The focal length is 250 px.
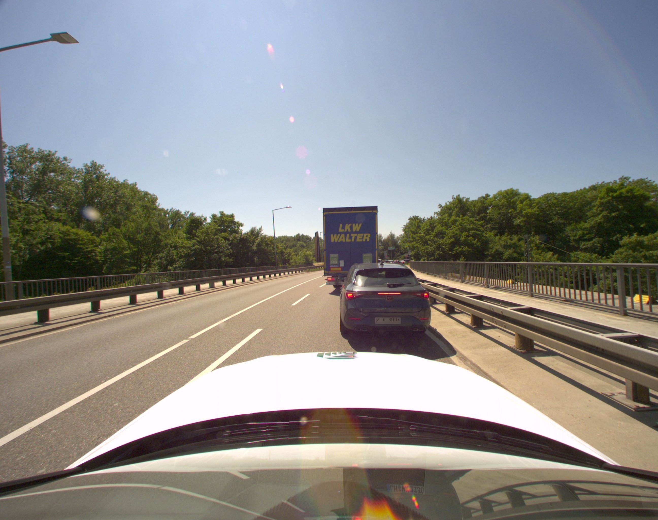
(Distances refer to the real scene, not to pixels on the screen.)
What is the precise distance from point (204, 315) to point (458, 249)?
42234 mm

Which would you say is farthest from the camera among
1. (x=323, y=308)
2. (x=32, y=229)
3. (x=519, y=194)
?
(x=519, y=194)

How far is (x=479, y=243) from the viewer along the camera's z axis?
41846mm

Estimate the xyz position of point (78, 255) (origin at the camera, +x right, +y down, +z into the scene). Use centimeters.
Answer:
(-3809, -49, 3675)

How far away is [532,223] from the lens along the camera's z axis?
171ft

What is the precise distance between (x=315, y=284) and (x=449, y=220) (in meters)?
43.8

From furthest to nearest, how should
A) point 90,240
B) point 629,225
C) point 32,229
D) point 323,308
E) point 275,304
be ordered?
point 629,225 → point 90,240 → point 32,229 → point 275,304 → point 323,308

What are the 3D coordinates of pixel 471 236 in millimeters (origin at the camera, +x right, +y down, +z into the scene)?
(27244, -4269, 48847)

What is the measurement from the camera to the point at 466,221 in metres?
48.9

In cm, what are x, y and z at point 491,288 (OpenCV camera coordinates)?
(588, 110, 914)

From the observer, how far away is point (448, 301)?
18.0ft

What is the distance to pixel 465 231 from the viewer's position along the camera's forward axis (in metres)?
47.5

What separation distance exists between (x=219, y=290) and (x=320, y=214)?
277 inches

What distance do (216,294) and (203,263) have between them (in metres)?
24.9

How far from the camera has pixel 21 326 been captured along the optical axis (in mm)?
5945

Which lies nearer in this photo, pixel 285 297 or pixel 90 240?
pixel 285 297

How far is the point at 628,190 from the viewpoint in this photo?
45.5 m

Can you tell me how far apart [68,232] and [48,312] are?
1588 inches

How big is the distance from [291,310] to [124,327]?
13.5 ft

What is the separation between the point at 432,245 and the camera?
144ft

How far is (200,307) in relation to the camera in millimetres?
8384

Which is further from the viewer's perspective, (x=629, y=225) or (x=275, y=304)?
(x=629, y=225)

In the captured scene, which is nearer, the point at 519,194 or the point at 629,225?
the point at 629,225
